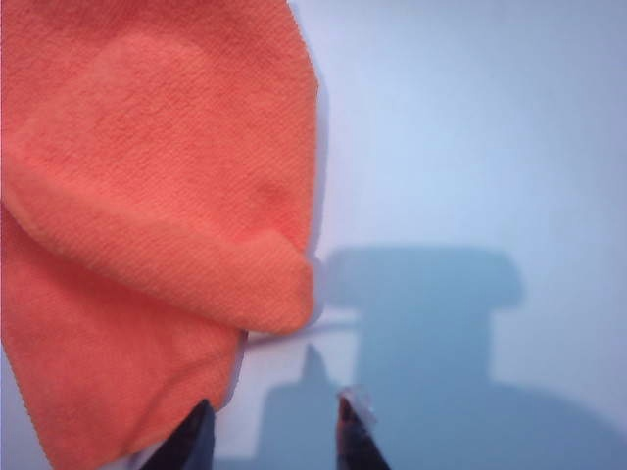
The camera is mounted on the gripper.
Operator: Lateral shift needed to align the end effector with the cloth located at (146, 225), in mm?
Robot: 52 mm to the left.
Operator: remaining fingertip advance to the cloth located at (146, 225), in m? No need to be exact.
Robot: ~0.07 m.
